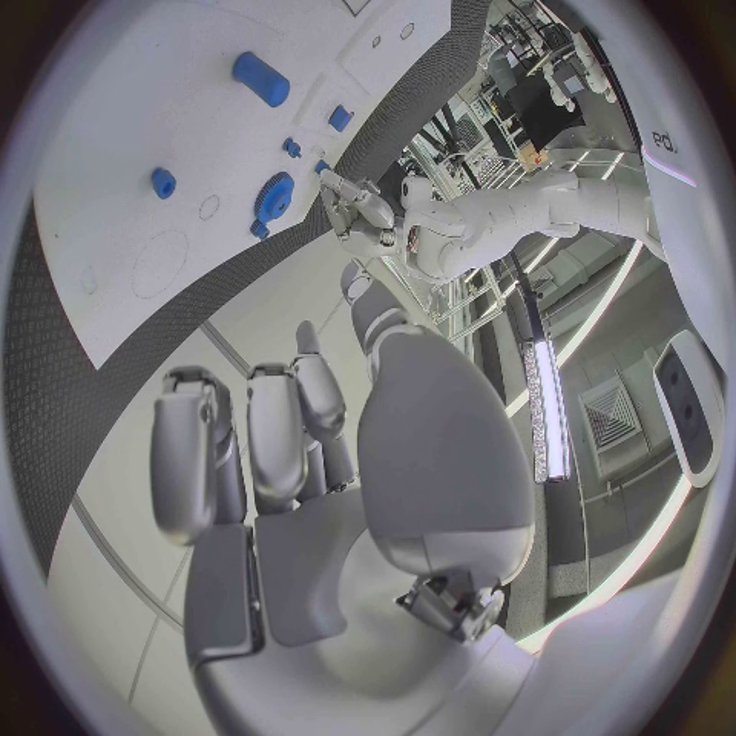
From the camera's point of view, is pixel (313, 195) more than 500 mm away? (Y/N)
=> N
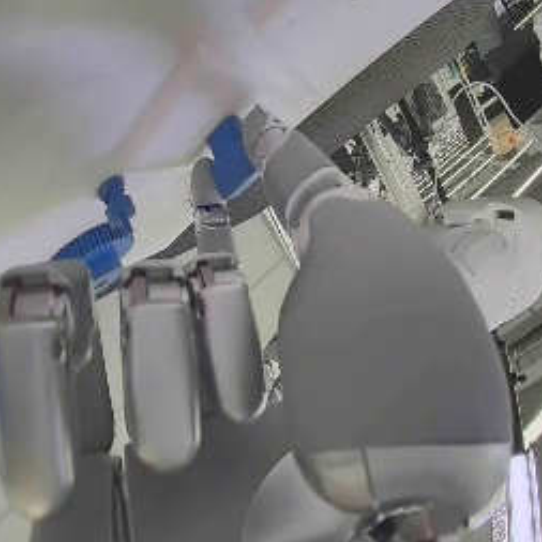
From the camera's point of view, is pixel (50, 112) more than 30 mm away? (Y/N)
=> Y
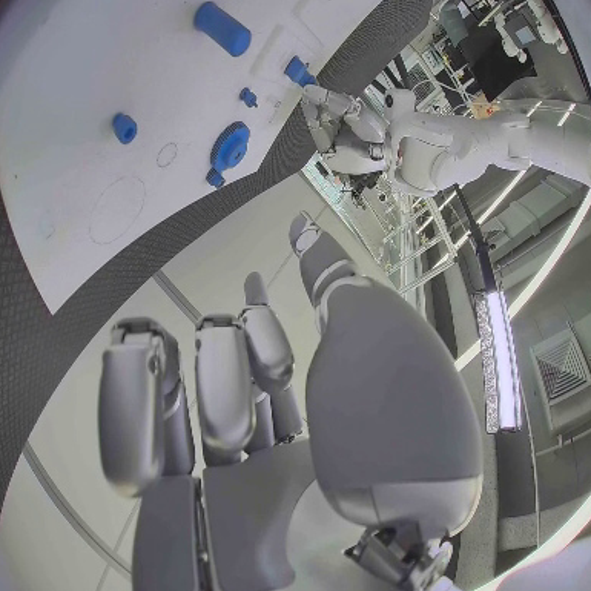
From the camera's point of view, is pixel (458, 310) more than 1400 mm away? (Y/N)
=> Y
